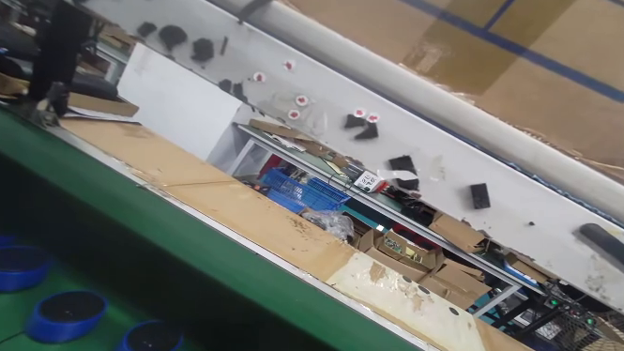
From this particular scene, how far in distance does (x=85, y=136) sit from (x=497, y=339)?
1386 millimetres

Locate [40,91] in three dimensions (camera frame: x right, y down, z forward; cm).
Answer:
(-59.6, -23.8, 82.7)

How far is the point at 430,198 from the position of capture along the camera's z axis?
0.438ft

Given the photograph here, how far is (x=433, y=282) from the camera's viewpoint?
1.790 m

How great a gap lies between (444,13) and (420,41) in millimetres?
16

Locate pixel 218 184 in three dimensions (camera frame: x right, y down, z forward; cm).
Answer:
(-27.4, 4.2, 94.8)

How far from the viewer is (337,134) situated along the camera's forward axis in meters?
0.149

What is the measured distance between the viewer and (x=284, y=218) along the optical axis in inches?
35.93

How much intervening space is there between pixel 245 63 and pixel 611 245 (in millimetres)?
204

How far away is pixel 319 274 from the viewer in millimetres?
669

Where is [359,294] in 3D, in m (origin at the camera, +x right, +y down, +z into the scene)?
(0.109, 0.376, 0.647)

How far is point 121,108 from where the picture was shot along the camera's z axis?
1.210 meters

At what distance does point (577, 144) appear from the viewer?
0.116 meters

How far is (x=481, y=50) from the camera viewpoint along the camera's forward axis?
132 mm

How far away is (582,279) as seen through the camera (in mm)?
109
